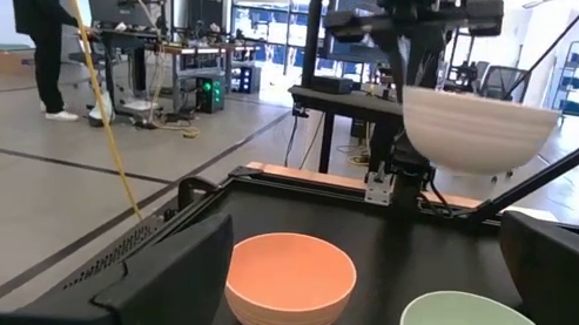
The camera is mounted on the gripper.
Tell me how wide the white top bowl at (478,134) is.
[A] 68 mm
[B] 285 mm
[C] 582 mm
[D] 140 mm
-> A
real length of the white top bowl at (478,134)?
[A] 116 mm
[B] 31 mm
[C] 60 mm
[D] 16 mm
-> A
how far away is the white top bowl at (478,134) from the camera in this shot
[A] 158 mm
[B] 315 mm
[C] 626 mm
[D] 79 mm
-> B
